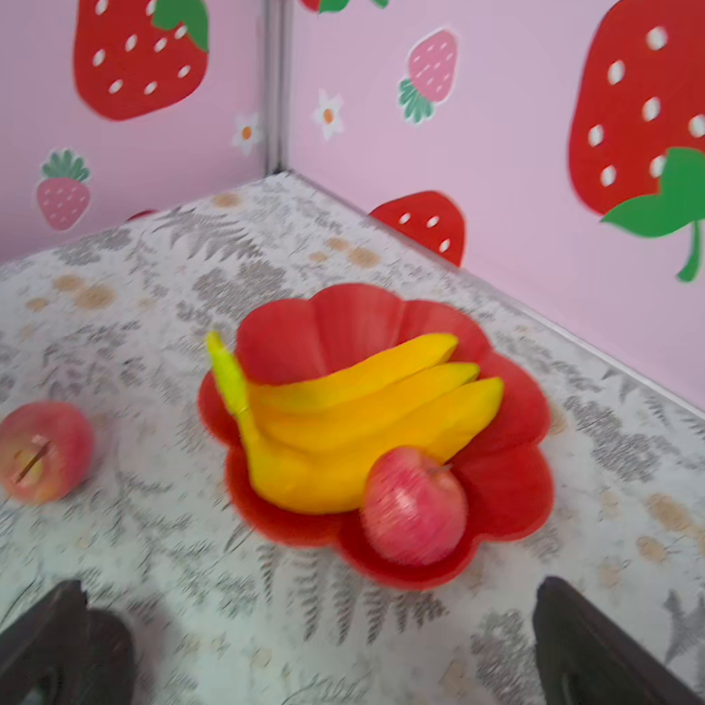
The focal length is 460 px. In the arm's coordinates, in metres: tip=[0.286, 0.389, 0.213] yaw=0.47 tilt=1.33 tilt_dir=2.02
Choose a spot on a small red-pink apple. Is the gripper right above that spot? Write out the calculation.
Small red-pink apple: at (415, 503)
Going straight down, the gripper lands: below the picture
Offset right in the picture ≈ 0.069 m
Offset up in the picture ≈ 0.097 m
Picture right, in the arm's axes = (cos(yaw), sin(yaw)) = (cos(0.47), sin(0.47)) = (0.892, 0.453)
Picture up, in the arm's axes = (-sin(yaw), cos(yaw)) = (-0.453, 0.892)
Move = offset right · picture right + offset up · picture up = 0.069 · (0.892, 0.453) + 0.097 · (-0.453, 0.892) = (0.018, 0.118) m
New position = tip + move = (0.286, 0.389) + (0.018, 0.118) = (0.304, 0.507) m
Length of the move = √(0.018² + 0.118²) = 0.119 m
Lined up (within 0.02 m)? 0.119 ≥ 0.02, so no
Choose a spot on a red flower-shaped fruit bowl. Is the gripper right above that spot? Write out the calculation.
Red flower-shaped fruit bowl: at (302, 338)
Going straight down, the gripper lands: below the picture
Offset right in the picture ≈ 0.010 m
Offset up in the picture ≈ 0.275 m
Picture right, in the arm's axes = (cos(yaw), sin(yaw)) = (cos(0.47), sin(0.47)) = (0.892, 0.453)
Picture up, in the arm's axes = (-sin(yaw), cos(yaw)) = (-0.453, 0.892)
Move = offset right · picture right + offset up · picture up = 0.010 · (0.892, 0.453) + 0.275 · (-0.453, 0.892) = (-0.116, 0.250) m
New position = tip + move = (0.286, 0.389) + (-0.116, 0.250) = (0.170, 0.639) m
Length of the move = √((-0.116)² + 0.250²) = 0.276 m
Lined up (within 0.02 m)? 0.276 ≥ 0.02, so no
